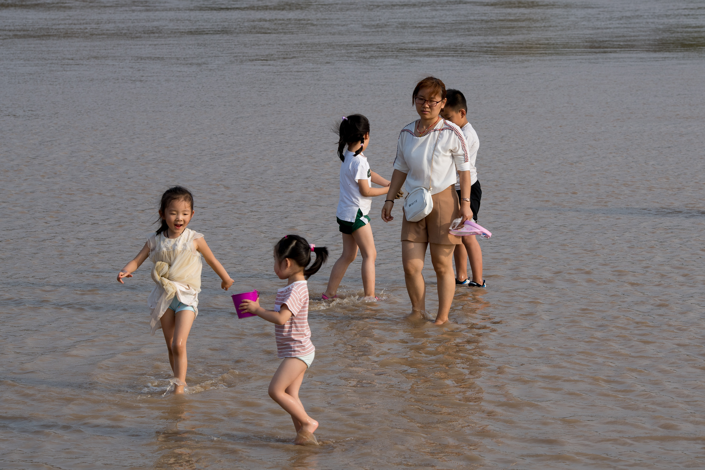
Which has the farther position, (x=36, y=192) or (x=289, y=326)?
(x=36, y=192)

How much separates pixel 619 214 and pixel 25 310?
7660 millimetres

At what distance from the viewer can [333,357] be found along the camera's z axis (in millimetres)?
11195

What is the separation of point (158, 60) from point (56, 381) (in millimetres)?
39090

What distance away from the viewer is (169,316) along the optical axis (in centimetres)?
972

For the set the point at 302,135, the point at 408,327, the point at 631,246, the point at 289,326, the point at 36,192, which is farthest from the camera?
the point at 302,135

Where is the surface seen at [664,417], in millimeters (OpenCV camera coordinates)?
(1646, 966, 9172)

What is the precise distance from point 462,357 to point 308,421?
274 centimetres

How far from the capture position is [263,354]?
11383mm

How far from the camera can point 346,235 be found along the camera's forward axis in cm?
1337

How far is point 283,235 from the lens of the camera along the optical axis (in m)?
17.0

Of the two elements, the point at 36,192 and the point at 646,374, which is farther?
the point at 36,192

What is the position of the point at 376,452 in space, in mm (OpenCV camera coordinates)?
(115, 1062, 8469)

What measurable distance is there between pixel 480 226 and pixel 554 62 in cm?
3770

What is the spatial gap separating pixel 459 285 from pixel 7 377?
4.86m

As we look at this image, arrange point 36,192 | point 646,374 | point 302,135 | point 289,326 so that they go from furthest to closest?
point 302,135 → point 36,192 → point 646,374 → point 289,326

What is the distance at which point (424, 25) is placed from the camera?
7106 centimetres

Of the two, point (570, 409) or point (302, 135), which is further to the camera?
point (302, 135)

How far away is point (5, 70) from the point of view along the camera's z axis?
142ft

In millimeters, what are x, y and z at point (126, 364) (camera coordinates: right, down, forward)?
(-1418, 812, 10883)

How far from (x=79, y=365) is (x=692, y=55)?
41.8 m

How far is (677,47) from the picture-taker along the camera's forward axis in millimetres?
54406

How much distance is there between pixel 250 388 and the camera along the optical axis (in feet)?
33.4
